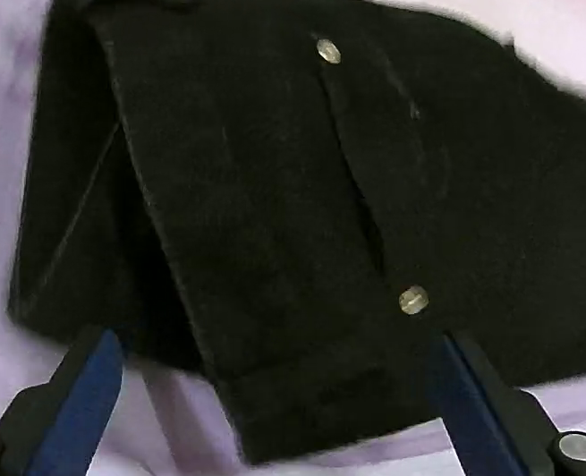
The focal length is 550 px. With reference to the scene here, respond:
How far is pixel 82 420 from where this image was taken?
0.305 ft

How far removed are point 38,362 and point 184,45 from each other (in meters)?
0.12

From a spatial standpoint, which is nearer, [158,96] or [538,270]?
[158,96]

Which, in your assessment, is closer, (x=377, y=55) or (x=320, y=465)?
(x=320, y=465)

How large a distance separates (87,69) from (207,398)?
0.411 ft

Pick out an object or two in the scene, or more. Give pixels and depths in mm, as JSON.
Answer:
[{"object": "black pants", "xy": [360, 174], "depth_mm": 216}]

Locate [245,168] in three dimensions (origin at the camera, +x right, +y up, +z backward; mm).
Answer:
(-16, 23, -185)

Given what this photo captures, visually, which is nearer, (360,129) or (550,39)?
(360,129)

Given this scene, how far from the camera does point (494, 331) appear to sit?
246mm

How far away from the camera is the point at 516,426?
81 mm

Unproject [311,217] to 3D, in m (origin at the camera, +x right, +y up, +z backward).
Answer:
(0.007, 0.007, -0.195)

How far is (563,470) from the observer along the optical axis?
7.1cm

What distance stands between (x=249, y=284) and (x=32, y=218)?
73 mm

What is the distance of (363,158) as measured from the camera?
0.22 metres

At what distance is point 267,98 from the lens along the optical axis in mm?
201

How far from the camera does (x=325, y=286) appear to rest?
18.5cm

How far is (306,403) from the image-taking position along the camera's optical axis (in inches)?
6.27

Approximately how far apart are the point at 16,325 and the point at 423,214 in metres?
0.17
